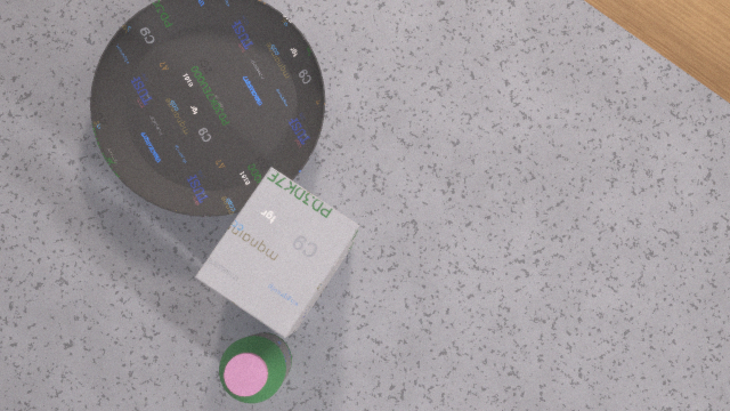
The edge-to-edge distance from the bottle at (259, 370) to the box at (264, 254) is 13 mm.
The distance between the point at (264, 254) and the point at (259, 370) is 85 mm.
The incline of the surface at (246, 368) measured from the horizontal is 0 degrees.
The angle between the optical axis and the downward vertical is 8 degrees.
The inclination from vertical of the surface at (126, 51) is 54 degrees.
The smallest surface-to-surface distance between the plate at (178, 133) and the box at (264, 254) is 6 mm.
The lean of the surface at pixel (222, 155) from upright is 90 degrees.
